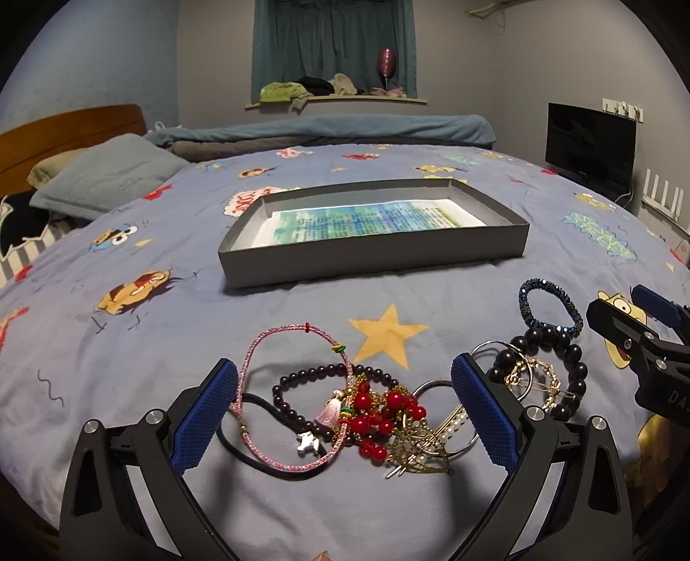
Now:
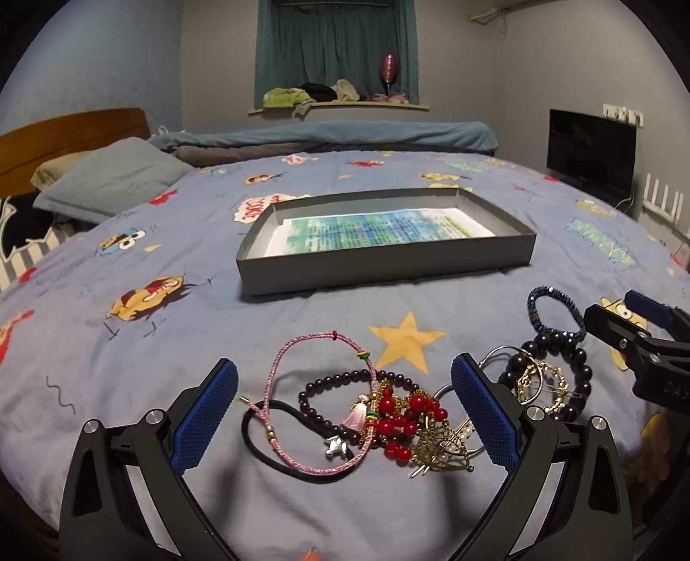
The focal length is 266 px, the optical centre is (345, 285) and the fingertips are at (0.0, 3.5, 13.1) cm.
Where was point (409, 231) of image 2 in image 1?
[398, 223]
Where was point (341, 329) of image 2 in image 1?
[317, 321]
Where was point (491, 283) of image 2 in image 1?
[481, 276]
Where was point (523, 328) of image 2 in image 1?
[514, 322]
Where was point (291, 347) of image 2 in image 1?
[264, 340]
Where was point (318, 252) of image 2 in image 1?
[303, 243]
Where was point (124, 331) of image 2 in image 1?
[111, 324]
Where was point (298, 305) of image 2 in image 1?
[279, 298]
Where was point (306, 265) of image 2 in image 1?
[290, 256]
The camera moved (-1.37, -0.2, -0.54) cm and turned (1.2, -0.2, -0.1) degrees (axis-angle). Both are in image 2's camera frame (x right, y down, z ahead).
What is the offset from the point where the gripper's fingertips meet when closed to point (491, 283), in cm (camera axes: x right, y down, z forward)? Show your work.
In image 1: (481, 276)
Lens distortion: too large to triangulate
Estimated depth ≈ 21.3 cm
Right of the camera ≈ 13.2 cm
Down from the camera ≈ -0.1 cm
Offset = (right, down, depth) - fingertips = (13.2, -0.1, 21.3) - (0.0, 3.5, 13.1) = (13.2, -3.6, 8.2) cm
Between the fingers? no
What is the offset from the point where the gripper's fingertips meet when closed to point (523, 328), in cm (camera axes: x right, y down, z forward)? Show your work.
In image 1: (514, 322)
Lens distortion: too large to triangulate
Estimated depth ≈ 16.8 cm
Right of the camera ≈ 13.6 cm
Down from the camera ≈ 3.3 cm
Offset = (right, down, depth) - fingertips = (13.6, 3.3, 16.8) - (0.0, 3.5, 13.1) = (13.6, -0.2, 3.7) cm
Between the fingers? no
